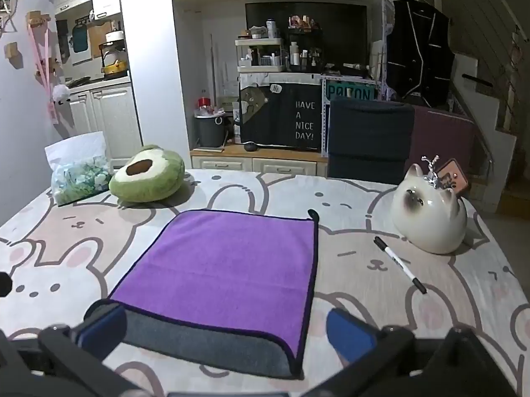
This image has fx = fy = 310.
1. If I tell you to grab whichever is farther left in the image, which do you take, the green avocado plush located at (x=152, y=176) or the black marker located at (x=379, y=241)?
The green avocado plush.
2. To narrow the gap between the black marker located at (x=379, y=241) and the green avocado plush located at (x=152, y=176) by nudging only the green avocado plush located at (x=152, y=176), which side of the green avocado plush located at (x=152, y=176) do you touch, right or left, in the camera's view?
Left.
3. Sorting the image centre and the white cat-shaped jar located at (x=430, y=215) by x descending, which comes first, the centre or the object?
The object.
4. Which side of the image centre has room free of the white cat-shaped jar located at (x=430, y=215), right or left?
Left.
